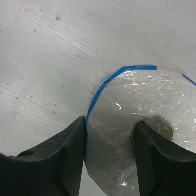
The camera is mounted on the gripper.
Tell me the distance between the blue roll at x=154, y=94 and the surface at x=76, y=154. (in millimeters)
74
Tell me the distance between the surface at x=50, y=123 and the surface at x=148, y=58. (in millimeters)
166
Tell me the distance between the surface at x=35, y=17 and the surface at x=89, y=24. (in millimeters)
67
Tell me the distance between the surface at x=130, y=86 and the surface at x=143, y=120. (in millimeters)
29
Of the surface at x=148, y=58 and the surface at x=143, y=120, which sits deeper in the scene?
surface at x=148, y=58
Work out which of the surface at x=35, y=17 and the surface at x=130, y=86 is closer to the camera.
surface at x=130, y=86
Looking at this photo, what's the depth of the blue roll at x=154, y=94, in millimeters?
136
